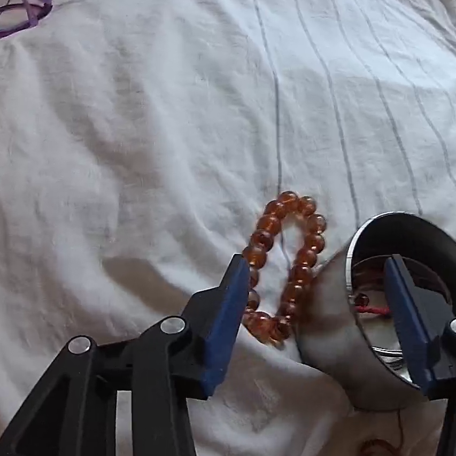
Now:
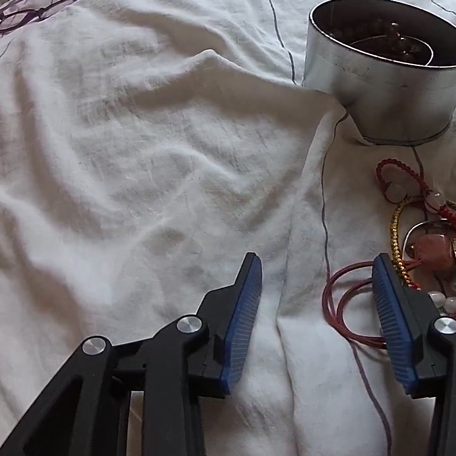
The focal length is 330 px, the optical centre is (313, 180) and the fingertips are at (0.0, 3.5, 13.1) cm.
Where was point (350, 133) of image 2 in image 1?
[344, 412]
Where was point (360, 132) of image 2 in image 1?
[352, 405]
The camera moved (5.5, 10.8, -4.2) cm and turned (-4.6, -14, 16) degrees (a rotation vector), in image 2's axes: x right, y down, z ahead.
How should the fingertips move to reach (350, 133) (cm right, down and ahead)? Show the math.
Same point in image 1: (344, 412)
Lens distortion: too large to triangulate
Depth by eye ≈ 16.3 cm
Right of the camera = (x − centre x) × depth / focal length = (350 − 313) × 16.3 / 330 = 1.8 cm
Down from the camera = (y − centre y) × depth / focal length = (133 − 180) × 16.3 / 330 = -2.3 cm
From the fingertips = (right, down, depth) − fingertips = (1.8, -2.3, 16.3) − (0.0, 3.5, 13.1) = (1.8, -5.8, 3.2) cm
Would the fingertips close on that exact spot? no
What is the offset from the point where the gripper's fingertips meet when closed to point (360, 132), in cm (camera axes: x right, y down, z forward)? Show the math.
Same point in image 1: (352, 405)
Lens distortion: too large to triangulate
Depth by eye ≈ 17.0 cm
Right of the camera = (x − centre x) × depth / focal length = (360 − 313) × 17.0 / 330 = 2.4 cm
Down from the camera = (y − centre y) × depth / focal length = (132 − 180) × 17.0 / 330 = -2.5 cm
From the fingertips = (right, down, depth) − fingertips = (2.4, -2.5, 17.0) − (0.0, 3.5, 13.1) = (2.4, -6.0, 3.9) cm
Would the fingertips close on that exact spot? no
